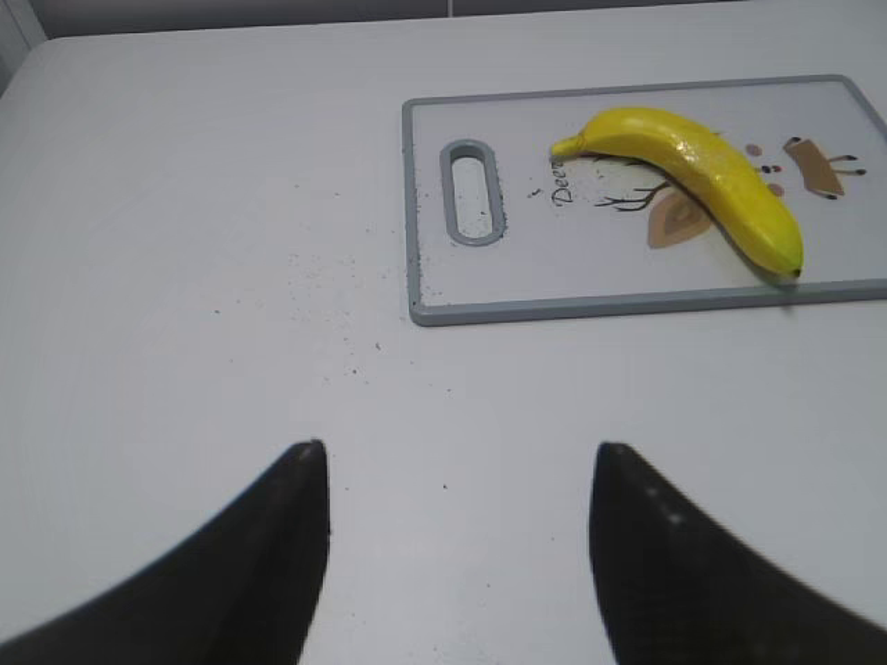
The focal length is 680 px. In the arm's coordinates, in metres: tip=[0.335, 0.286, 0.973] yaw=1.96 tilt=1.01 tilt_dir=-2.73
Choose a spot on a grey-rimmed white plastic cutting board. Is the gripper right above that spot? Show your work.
Grey-rimmed white plastic cutting board: pixel (580, 250)
Where the gripper would land: below the image
Gap right in the image ~ 0.076 m
Gap up in the image ~ 0.264 m
Image right, in the arm's axes = (cos(yaw), sin(yaw)) = (cos(1.96), sin(1.96)) = (-0.379, 0.925)
Image up, in the arm's axes = (-sin(yaw), cos(yaw)) = (-0.925, -0.379)
Move = gap right * image right + gap up * image up = 0.076 * (-0.379, 0.925) + 0.264 * (-0.925, -0.379) = (-0.273, -0.030) m
Target = tip + move = (0.335, 0.286) + (-0.273, -0.030) = (0.062, 0.256) m
Distance to move = sqrt((-0.273)**2 + (-0.030)**2) = 0.275 m
Lined up (within 0.02 m)? 0.275 >= 0.02, so no
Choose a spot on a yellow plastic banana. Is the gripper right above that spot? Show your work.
Yellow plastic banana: pixel (675, 144)
Where the gripper would land: below the image
Gap right in the image ~ 0.143 m
Gap up in the image ~ 0.330 m
Image right, in the arm's axes = (cos(yaw), sin(yaw)) = (cos(1.96), sin(1.96)) = (-0.379, 0.925)
Image up, in the arm's axes = (-sin(yaw), cos(yaw)) = (-0.925, -0.379)
Move = gap right * image right + gap up * image up = 0.143 * (-0.379, 0.925) + 0.330 * (-0.925, -0.379) = (-0.359, 0.007) m
Target = tip + move = (0.335, 0.286) + (-0.359, 0.007) = (-0.024, 0.293) m
Distance to move = sqrt((-0.359)**2 + 0.007**2) = 0.359 m
Lined up (within 0.02 m)? 0.359 >= 0.02, so no
